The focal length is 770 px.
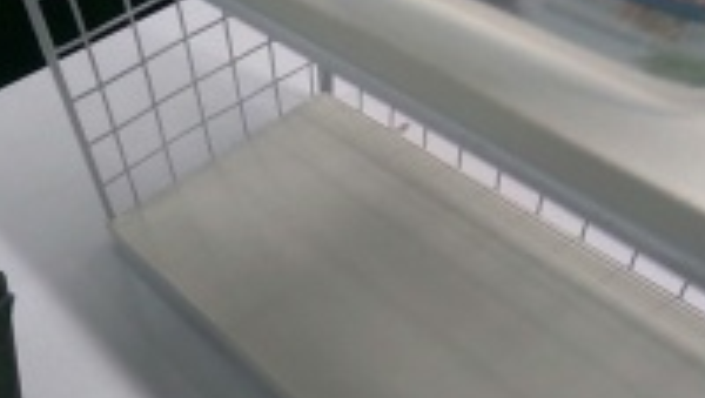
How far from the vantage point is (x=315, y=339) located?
13.08 inches

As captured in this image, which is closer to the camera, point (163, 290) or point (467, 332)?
point (467, 332)

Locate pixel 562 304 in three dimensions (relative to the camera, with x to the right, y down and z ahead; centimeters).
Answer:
(9.2, 4.7, 34.0)

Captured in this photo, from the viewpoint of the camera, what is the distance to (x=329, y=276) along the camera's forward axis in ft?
1.177

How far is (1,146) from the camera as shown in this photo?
462 millimetres

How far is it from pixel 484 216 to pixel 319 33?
0.228 m

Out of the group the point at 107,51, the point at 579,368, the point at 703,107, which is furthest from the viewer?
the point at 107,51

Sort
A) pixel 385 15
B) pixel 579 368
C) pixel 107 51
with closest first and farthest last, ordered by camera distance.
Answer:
pixel 385 15 → pixel 579 368 → pixel 107 51

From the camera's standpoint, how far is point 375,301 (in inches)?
13.67

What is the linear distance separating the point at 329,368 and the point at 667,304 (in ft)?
0.489

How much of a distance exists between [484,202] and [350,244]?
0.071 meters

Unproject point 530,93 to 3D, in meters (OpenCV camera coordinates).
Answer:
(0.032, -0.019, 0.141)

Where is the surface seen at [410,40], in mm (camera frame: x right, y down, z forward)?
(11, -31, 155)

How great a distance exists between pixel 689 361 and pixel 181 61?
0.358 metres

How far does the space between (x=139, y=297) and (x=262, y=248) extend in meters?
0.066

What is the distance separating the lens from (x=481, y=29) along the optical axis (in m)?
0.155

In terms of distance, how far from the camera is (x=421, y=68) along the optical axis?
15.1 cm

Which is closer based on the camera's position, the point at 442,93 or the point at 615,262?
the point at 442,93

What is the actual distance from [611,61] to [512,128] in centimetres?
2.1

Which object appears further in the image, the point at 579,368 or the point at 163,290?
the point at 163,290

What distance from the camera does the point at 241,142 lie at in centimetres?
43.5

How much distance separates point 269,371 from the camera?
0.322 m

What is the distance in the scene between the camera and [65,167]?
44.5 cm
